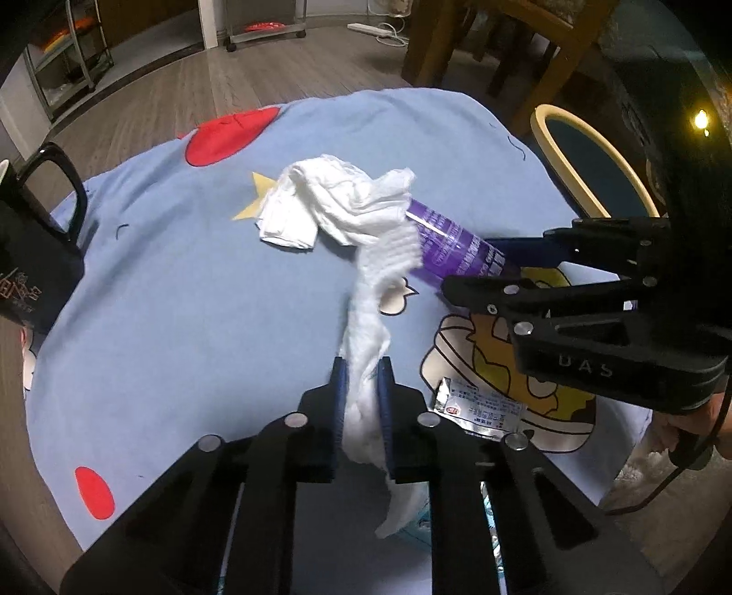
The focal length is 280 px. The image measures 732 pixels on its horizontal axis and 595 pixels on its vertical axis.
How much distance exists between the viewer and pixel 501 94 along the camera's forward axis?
0.773 meters

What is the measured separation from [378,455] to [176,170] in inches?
8.78

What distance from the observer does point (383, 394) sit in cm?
9.7

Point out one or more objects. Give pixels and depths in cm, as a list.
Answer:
- small silver printed wrapper (481, 407): 13.1 cm
- long white crumpled paper towel (347, 214): 14.2 cm
- pale blue cartoon-print tablecloth (182, 284): 13.9 cm

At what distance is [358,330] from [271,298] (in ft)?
0.186

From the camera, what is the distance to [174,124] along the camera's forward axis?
0.515 meters

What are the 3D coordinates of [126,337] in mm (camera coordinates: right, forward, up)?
(-140, 121, -22)

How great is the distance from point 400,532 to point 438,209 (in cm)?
19.5

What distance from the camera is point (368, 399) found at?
10.8cm

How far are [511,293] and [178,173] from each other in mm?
223

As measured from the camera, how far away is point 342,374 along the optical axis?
107 millimetres

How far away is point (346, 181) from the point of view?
144 millimetres

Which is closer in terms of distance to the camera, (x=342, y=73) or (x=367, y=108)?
(x=367, y=108)

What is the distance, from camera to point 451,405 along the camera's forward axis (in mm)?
130

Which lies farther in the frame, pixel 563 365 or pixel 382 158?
pixel 382 158

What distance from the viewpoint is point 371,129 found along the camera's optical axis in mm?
204

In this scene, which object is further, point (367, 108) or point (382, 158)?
point (367, 108)

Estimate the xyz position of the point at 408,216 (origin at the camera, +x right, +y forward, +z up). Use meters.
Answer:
(0.023, 0.140, 0.043)
